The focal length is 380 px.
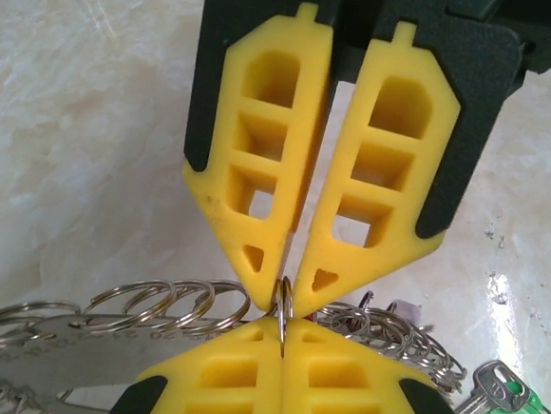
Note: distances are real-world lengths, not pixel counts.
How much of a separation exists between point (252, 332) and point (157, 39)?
1.227 ft

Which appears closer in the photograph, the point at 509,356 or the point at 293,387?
the point at 293,387

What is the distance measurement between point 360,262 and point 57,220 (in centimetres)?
26.6

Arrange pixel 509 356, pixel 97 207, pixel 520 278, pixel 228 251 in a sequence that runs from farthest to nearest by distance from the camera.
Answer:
pixel 97 207 → pixel 520 278 → pixel 509 356 → pixel 228 251

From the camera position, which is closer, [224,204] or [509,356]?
[224,204]

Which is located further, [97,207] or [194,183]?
[97,207]

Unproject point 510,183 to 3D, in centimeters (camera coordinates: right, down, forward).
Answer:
(17.1, -1.7, 26.6)

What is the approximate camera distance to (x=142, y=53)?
369mm

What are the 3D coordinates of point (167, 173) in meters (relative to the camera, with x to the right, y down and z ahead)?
(-0.084, -0.026, 0.291)

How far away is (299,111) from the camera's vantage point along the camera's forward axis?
0.074 m

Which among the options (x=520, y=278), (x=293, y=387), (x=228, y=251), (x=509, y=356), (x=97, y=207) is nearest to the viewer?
(x=293, y=387)

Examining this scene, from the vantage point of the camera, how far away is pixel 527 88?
1.025 feet

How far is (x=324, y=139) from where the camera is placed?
293 mm

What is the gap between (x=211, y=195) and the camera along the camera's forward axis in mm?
82

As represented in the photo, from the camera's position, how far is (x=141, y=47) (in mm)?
374

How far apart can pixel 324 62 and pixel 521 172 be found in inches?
10.35

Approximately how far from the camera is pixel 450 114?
0.224 ft

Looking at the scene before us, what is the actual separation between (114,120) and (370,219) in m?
0.298

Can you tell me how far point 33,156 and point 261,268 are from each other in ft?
0.999

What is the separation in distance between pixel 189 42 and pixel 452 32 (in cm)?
35.6

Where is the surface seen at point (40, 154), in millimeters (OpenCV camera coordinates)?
(-195, -43, 309)

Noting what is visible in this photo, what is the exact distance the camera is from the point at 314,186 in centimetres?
27.5

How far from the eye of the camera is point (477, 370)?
20.6 centimetres
